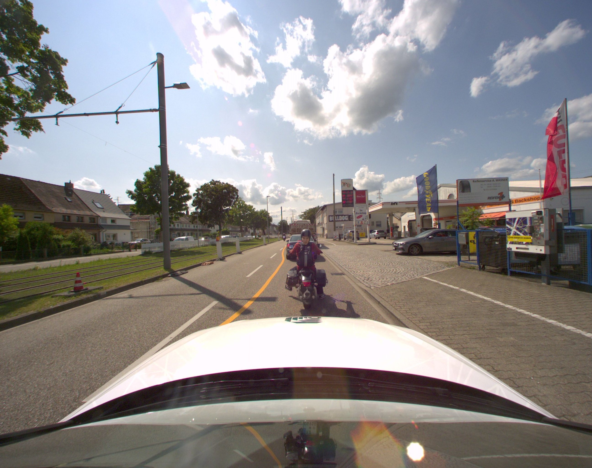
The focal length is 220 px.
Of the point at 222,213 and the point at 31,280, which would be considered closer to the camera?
the point at 31,280

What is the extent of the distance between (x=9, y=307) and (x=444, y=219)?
41.8 meters

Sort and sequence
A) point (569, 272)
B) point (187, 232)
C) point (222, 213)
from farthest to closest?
point (187, 232) → point (222, 213) → point (569, 272)

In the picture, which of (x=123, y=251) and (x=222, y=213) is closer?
(x=123, y=251)

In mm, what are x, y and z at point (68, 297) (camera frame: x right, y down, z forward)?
(-6067, 1682, 5798)

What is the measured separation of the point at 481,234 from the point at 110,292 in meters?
11.6

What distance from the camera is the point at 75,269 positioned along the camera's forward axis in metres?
12.6

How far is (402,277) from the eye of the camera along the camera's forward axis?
684cm

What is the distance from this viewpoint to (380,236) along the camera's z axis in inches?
1384

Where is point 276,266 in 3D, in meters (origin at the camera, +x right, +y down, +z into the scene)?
(-1.13, 1.57, 10.45)

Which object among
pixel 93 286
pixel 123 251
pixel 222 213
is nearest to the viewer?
pixel 93 286

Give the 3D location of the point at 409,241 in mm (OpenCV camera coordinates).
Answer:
(6035, 485, 12234)

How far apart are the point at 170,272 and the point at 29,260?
65.5 feet

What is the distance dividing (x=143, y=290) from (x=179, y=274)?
241 centimetres

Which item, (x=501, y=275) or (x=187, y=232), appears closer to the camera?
(x=501, y=275)

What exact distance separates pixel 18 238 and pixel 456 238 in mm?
36342

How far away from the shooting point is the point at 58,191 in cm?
3393

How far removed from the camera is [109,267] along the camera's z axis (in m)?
12.6

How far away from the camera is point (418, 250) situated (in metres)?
12.1

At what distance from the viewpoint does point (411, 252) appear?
1219 cm

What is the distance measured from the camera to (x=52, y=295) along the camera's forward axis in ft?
20.9

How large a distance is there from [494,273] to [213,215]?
125 feet

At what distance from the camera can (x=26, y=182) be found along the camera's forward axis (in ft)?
100
